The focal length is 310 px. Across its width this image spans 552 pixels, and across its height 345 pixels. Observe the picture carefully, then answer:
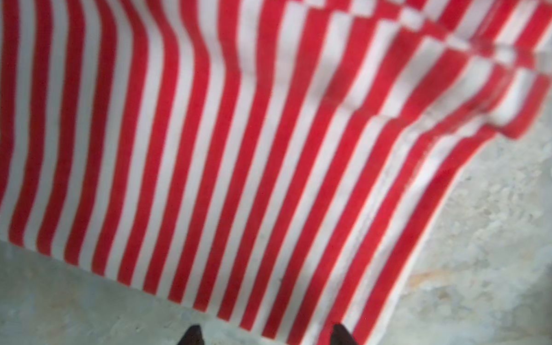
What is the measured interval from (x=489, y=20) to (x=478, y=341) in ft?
0.377

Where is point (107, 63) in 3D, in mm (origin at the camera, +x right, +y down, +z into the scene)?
(-50, -30, 89)

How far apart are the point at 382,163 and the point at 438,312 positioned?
0.223 feet

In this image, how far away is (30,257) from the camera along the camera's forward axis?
0.385 ft

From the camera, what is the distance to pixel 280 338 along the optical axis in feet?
0.396

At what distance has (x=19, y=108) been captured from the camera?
0.095 meters

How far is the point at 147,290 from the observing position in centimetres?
11.6

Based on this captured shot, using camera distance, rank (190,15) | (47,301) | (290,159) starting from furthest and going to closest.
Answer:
(47,301), (290,159), (190,15)

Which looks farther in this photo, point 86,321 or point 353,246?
point 86,321

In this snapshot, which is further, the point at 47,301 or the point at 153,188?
the point at 47,301

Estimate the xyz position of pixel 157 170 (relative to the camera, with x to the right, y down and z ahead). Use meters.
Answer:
(-0.039, -0.001, 0.102)

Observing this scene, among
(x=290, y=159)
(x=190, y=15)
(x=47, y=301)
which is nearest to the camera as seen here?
(x=190, y=15)

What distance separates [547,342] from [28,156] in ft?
0.672

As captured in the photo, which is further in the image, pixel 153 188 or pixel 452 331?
pixel 452 331

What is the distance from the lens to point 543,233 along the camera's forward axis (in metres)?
0.112

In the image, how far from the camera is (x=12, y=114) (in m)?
0.096

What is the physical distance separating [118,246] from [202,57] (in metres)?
0.070

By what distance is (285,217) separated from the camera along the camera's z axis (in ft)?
0.347

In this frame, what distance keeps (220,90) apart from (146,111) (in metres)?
0.024

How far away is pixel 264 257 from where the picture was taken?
4.40 inches

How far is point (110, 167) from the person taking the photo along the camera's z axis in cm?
10.1

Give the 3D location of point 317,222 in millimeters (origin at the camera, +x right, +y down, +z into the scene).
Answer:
(14, 15, 106)

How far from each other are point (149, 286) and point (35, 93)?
0.235 feet
